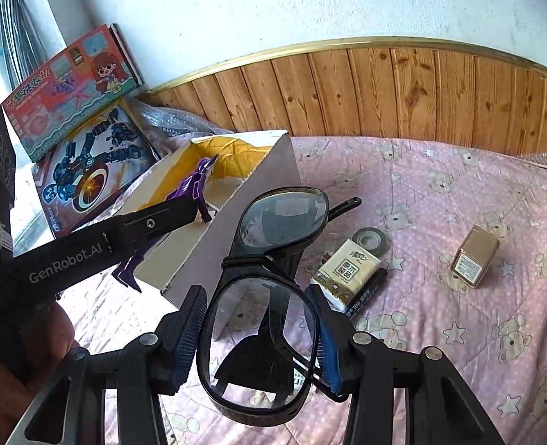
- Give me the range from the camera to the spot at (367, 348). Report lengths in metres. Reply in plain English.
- The spot at (367, 348) lies at roughly 0.071 m from the camera.
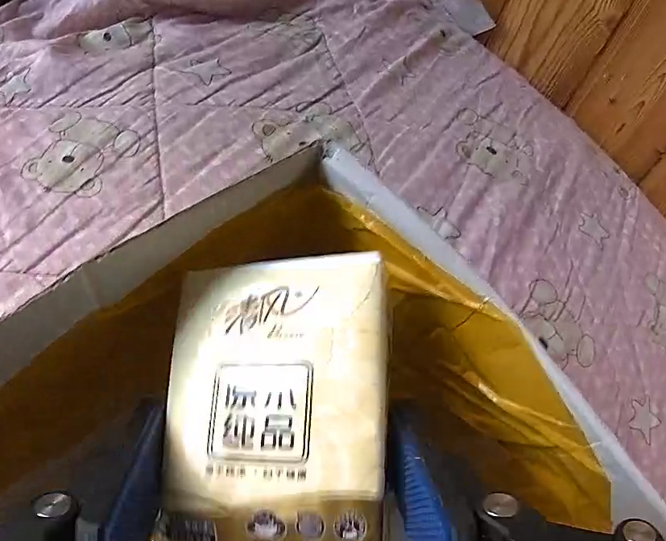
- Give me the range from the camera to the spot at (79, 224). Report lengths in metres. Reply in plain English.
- The spot at (79, 224) lies at roughly 0.230 m from the camera.
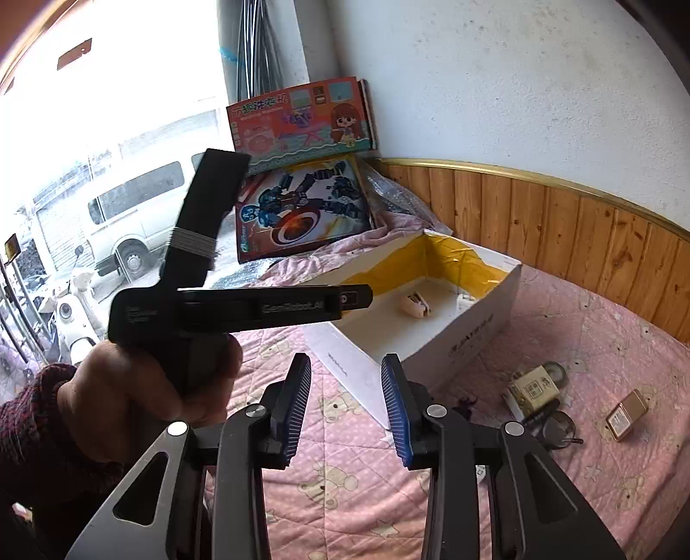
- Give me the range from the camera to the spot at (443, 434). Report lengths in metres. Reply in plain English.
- The spot at (443, 434) lies at roughly 0.066 m from the camera.
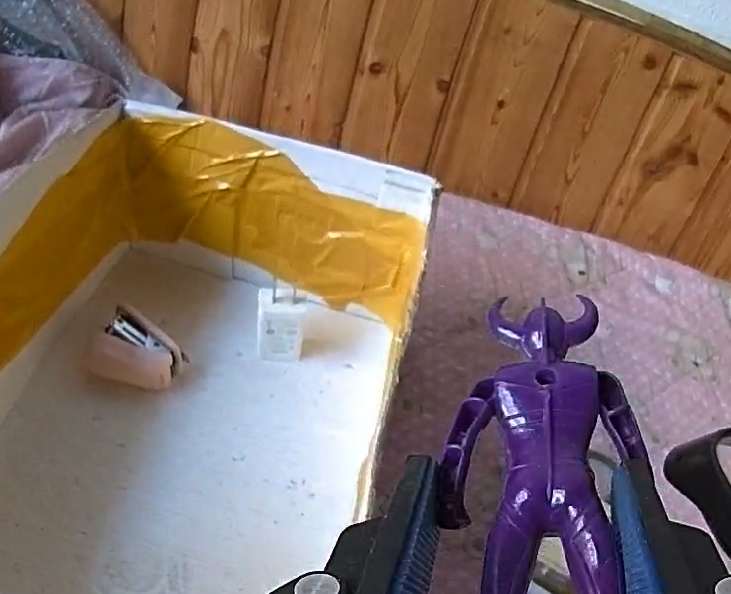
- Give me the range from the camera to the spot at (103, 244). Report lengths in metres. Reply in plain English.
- The spot at (103, 244) lies at roughly 0.407 m from the camera.
